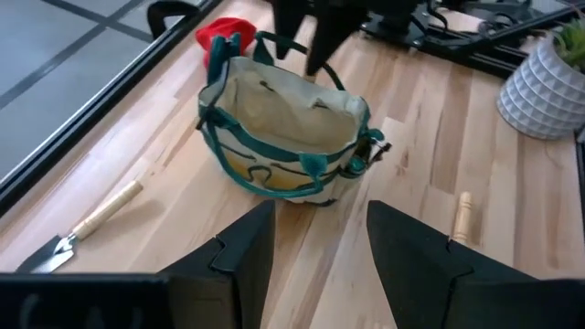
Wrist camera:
Please estimate how far the wooden handle at <84, 228> lies ahead of the gripper tips along its pointing axis. (in cm) Use a full sentence. Answer: The fingertips would come level with the wooden handle at <84, 228> after a forward move of 21.2 centimetres.
gripper cam: up or down to line up with the small trowel? Use a full sentence. Answer: To aim directly at the small trowel, the end effector must shift, in its own camera frame, down.
What move in the plane perpendicular to the gripper's axis makes the tool tip face the wooden handle at <84, 228> head-on, in cm? Use a full sentence. Answer: To center the wooden handle at <84, 228> on the tool axis, the gripper moves 26.7 centimetres to the left and 13.7 centimetres down.
Distance the end effector must still advance to come level with the small trowel, in cm? Use a full sentence. Answer: In the pointing direction, the distance still to close between the jaws and the small trowel is 19.4 centimetres.
Side of the small trowel with respect to the end effector: left or right? Use a full sentence. Answer: The side of the gripper that the small trowel is on is the left.
